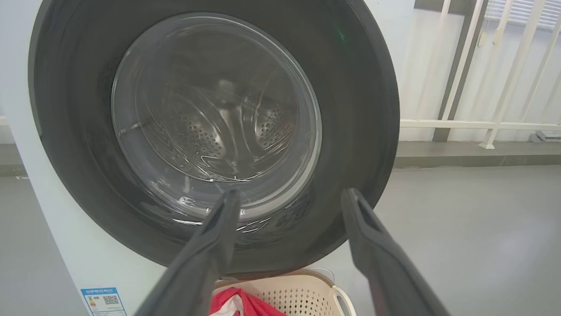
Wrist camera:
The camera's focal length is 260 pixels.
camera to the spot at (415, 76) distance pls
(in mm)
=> Depth: 1372 mm.
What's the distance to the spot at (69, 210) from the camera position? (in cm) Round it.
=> It's about 43 cm away.
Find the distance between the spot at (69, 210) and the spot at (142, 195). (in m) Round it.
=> The distance is about 0.13 m.
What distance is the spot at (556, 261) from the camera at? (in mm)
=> It's roughly 741 mm from the lens.
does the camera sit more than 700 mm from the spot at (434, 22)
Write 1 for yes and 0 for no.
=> 1
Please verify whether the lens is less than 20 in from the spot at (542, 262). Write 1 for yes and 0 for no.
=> 0
